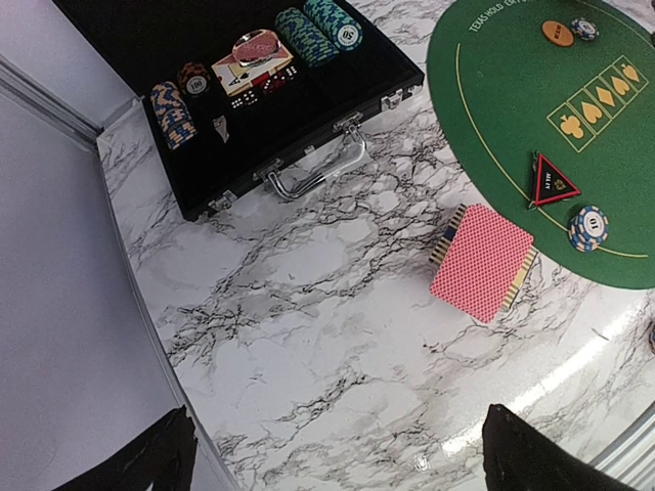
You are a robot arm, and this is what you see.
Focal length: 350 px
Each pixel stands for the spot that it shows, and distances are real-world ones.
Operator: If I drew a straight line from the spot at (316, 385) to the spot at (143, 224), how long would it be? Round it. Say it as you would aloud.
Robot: twenty-eight centimetres
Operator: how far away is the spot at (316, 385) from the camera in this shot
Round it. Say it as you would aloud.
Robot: thirty-two centimetres
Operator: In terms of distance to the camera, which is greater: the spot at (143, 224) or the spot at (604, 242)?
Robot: the spot at (143, 224)
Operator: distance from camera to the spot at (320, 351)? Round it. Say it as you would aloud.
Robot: thirty-two centimetres
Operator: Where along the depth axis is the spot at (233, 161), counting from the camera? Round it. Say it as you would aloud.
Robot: thirty-seven centimetres
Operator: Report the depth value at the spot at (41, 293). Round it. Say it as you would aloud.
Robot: twenty-six centimetres
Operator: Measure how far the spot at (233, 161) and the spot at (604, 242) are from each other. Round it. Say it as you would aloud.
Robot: forty-two centimetres
